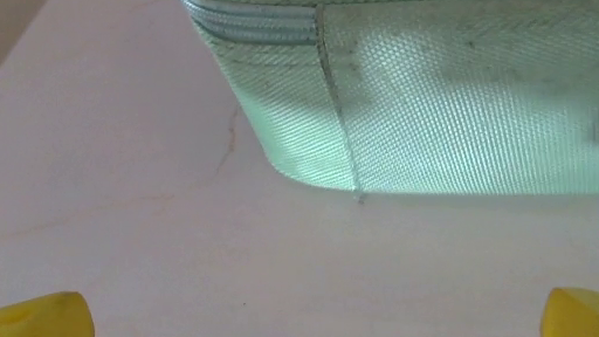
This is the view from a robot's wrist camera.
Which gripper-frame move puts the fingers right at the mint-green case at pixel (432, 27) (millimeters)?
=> The fingertips need to go 28 mm to the right, 50 mm up and 41 mm forward.
